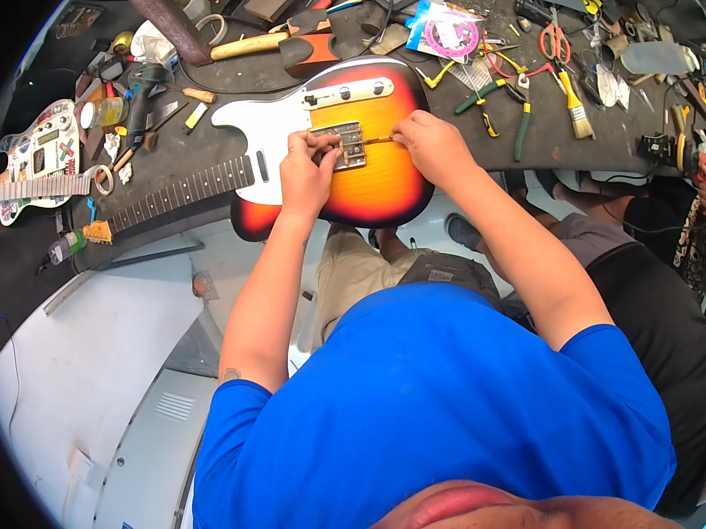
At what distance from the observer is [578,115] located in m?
0.375

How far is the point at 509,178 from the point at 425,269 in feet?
3.226

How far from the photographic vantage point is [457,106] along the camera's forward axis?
0.421 meters

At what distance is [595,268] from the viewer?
1.305ft

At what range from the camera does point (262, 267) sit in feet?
1.262

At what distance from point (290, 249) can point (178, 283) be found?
53.95 inches

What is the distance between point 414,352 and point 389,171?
0.310 m

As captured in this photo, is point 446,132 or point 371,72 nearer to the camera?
point 446,132

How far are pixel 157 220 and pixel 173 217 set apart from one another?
55 millimetres

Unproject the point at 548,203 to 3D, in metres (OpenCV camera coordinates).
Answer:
(1.046, -0.338, 1.157)

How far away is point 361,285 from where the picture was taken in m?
0.582

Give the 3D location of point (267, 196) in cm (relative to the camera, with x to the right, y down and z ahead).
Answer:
(-15.8, -12.2, 46.6)

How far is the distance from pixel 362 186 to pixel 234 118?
27.4cm

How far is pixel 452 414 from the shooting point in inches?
7.11

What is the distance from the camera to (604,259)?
389 millimetres

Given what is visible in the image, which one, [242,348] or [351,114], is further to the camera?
[351,114]

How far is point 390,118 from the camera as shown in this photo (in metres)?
0.399

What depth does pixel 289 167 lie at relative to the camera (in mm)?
368

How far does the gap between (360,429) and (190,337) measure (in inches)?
67.45

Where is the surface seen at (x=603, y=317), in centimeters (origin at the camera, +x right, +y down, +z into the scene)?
(30.1, 6.7, 21.8)
